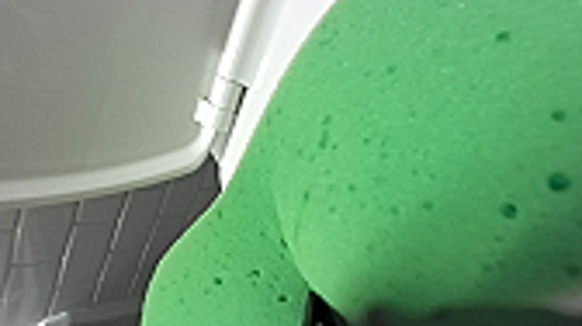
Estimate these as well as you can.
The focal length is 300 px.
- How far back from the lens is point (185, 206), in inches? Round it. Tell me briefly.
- The estimated depth of point (185, 206) from the camera is 28 inches.
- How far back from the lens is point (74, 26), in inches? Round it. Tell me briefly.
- The estimated depth of point (74, 26) from the camera is 9 inches.
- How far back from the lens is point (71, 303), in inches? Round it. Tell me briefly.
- The estimated depth of point (71, 303) from the camera is 25 inches.
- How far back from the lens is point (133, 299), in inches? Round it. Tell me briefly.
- The estimated depth of point (133, 299) from the camera is 29 inches.
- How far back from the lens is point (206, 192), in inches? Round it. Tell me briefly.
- The estimated depth of point (206, 192) from the camera is 28 inches.
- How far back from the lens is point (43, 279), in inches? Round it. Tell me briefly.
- The estimated depth of point (43, 279) from the camera is 22 inches.
